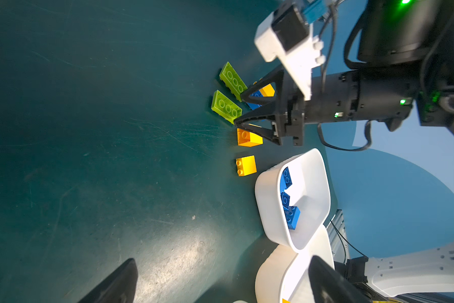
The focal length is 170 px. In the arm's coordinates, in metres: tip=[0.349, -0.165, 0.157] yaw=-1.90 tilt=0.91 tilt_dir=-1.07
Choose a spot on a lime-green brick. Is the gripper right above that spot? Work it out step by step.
Lime-green brick: at (223, 105)
Where the gripper would land: (140, 226)
Gap right in the picture ≈ 0.115 m
Gap up in the picture ≈ 0.173 m
Picture right, in the arm's axes = (cos(yaw), sin(yaw)) = (cos(-1.90), sin(-1.90)) = (-0.323, -0.946)
Picture up, in the arm's axes = (-sin(yaw), cos(yaw)) = (0.946, -0.323)
Move = gap right · picture right + gap up · picture up = 0.115 · (-0.323, -0.946) + 0.173 · (0.946, -0.323) = (0.127, -0.165) m
Target = tip + move = (0.349, -0.165) + (0.127, -0.165) = (0.476, -0.330) m
Distance to move = √(0.127² + (-0.165)²) = 0.208 m
Lined up (within 0.02 m)? 0.208 ≥ 0.02, so no
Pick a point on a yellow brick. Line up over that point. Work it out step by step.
Yellow brick: at (245, 162)
Where the gripper would land: (140, 226)
Gap right in the picture ≈ 0.171 m
Gap up in the picture ≈ 0.087 m
Picture right, in the arm's axes = (cos(yaw), sin(yaw)) = (cos(-1.90), sin(-1.90)) = (-0.323, -0.946)
Picture up, in the arm's axes = (-sin(yaw), cos(yaw)) = (0.946, -0.323)
Move = gap right · picture right + gap up · picture up = 0.171 · (-0.323, -0.946) + 0.087 · (0.946, -0.323) = (0.027, -0.190) m
Target = tip + move = (0.349, -0.165) + (0.027, -0.190) = (0.376, -0.355) m
Distance to move = √(0.027² + (-0.190)²) = 0.192 m
Lined up before moving (within 0.02 m)? 0.192 ≥ 0.02, so no
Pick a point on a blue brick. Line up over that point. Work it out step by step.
Blue brick: at (292, 213)
Where the gripper would land: (140, 226)
Gap right in the picture ≈ 0.308 m
Gap up in the picture ≈ -0.007 m, after correcting for the viewing angle (in raw pixels, the point is above the landing spot)
Picture right, in the arm's axes = (cos(yaw), sin(yaw)) = (cos(-1.90), sin(-1.90)) = (-0.323, -0.946)
Picture up, in the arm's axes = (-sin(yaw), cos(yaw)) = (0.946, -0.323)
Move = gap right · picture right + gap up · picture up = 0.308 · (-0.323, -0.946) + (-0.007) · (0.946, -0.323) = (-0.106, -0.289) m
Target = tip + move = (0.349, -0.165) + (-0.106, -0.289) = (0.243, -0.454) m
Distance to move = √((-0.106)² + (-0.289)²) = 0.308 m
Lined up before moving (within 0.02 m)? 0.308 ≥ 0.02, so no
